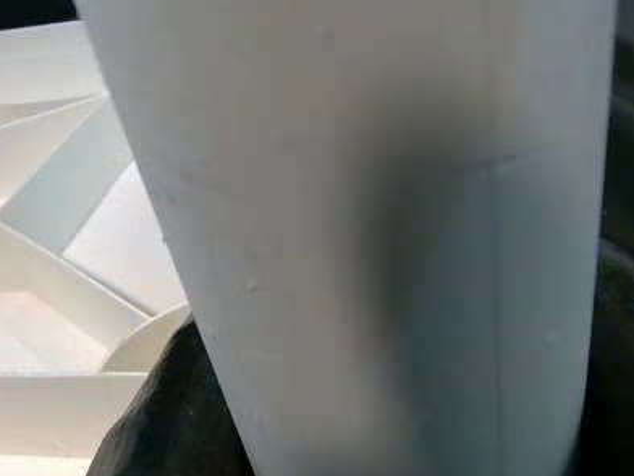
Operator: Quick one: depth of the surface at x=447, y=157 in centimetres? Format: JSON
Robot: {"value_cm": 4.9}
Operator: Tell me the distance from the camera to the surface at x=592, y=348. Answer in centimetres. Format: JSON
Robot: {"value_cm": 6.3}
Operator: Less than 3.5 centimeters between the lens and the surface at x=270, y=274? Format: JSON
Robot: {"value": false}
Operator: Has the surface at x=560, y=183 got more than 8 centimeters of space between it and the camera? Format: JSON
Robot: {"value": false}
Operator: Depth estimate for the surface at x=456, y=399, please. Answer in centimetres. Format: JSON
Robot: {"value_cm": 5.4}
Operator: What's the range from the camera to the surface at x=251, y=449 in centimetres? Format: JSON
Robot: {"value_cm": 6.3}
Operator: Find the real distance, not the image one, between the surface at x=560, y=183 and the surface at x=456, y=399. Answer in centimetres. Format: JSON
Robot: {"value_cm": 1.9}
